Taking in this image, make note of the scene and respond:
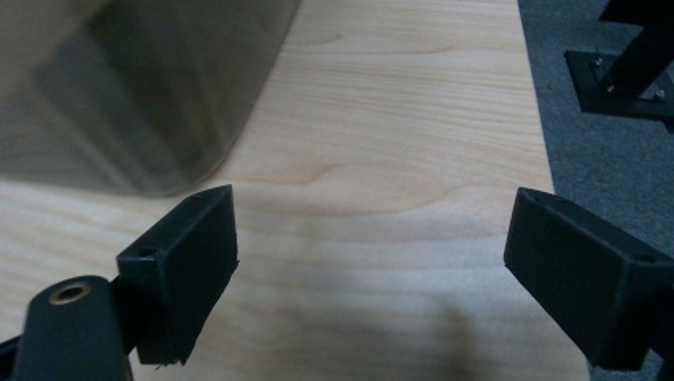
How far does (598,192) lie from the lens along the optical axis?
879 millimetres

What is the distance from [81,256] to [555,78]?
135.1cm

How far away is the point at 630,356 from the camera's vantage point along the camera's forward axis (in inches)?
2.43

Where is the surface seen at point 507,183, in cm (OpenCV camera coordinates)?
(7.1, -0.3, 14.3)

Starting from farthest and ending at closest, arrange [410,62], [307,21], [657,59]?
[657,59], [307,21], [410,62]

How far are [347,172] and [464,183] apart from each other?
0.161ft

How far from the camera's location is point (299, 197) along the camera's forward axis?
140mm

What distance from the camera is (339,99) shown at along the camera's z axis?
0.566ft

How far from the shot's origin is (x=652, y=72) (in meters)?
0.992

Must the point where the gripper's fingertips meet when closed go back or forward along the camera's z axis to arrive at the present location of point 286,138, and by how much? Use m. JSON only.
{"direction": "forward", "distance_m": 0.045}

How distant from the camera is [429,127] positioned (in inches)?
6.34

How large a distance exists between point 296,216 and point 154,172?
5.6 cm

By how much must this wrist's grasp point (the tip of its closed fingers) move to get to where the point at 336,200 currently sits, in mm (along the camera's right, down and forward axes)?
(-9, -2, 27)

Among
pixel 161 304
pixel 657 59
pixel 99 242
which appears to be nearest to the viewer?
pixel 161 304

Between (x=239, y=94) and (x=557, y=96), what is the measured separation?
3.977ft

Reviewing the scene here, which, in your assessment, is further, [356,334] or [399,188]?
[399,188]

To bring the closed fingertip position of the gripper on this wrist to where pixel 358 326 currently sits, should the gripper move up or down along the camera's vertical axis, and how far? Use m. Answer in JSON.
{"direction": "down", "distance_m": 0.038}

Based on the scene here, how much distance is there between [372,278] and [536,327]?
0.055 meters

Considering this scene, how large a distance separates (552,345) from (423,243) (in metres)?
0.050

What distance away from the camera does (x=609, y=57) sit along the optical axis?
1.149 meters

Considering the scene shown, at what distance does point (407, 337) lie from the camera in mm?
110

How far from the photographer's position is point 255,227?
0.434 feet

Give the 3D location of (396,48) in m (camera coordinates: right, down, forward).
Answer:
(0.034, -0.081, 0.196)

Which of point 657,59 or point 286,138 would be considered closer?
point 286,138

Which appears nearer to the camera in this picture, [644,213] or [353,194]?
[353,194]

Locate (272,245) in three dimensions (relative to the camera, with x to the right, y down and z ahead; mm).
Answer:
(-24, 20, 128)

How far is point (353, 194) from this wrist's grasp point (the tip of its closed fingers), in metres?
0.029
